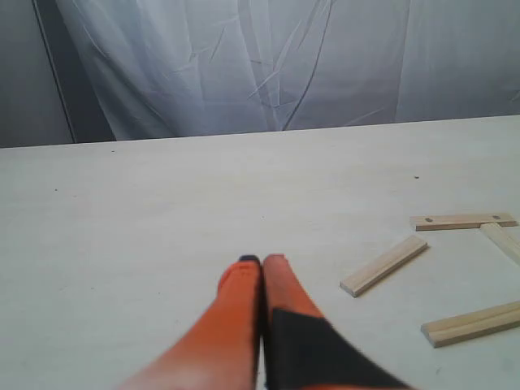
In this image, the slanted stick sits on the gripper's right.
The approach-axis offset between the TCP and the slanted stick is 9.1 inches.
